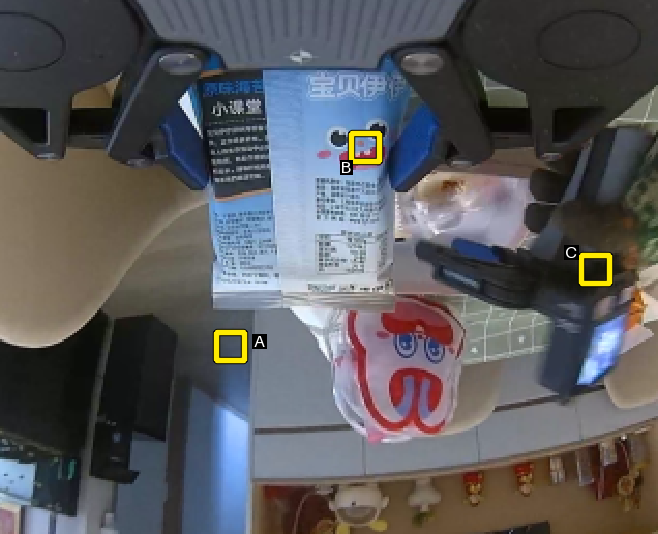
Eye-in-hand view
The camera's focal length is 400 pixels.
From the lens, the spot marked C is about 0.23 metres away.
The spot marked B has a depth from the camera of 0.12 metres.
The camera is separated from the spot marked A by 2.67 metres.
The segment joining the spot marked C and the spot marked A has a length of 2.63 metres.
